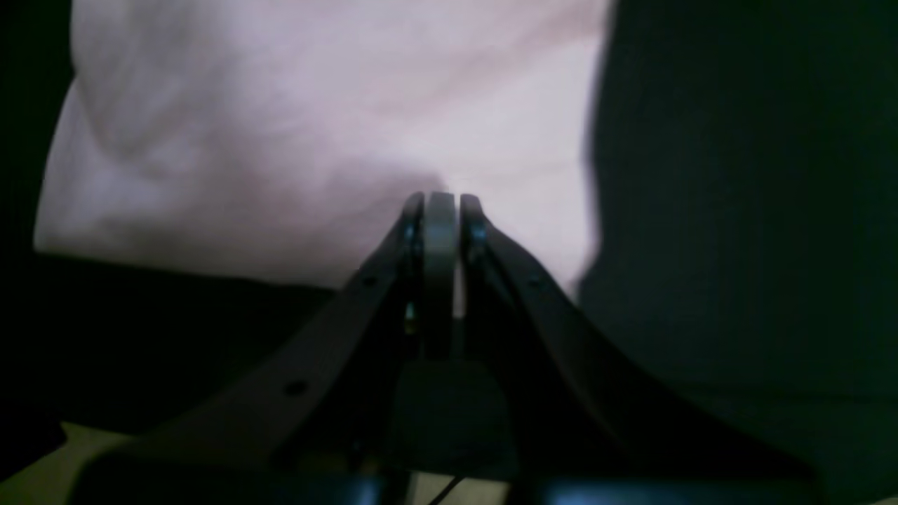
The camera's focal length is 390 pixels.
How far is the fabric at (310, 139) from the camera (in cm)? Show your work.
Physical size ≈ 20.6 cm
Edge pixels: (55, 135), (581, 145)
Size in the image = sqrt((581 - 55)^2 + (145 - 135)^2) = 526 px
Depth = focal length * physical size / size in the image = 390 * 20.6 / 526 = 15.3 cm
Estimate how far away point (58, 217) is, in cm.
14.9
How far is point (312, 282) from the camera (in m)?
0.158
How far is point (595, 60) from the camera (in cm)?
14.4
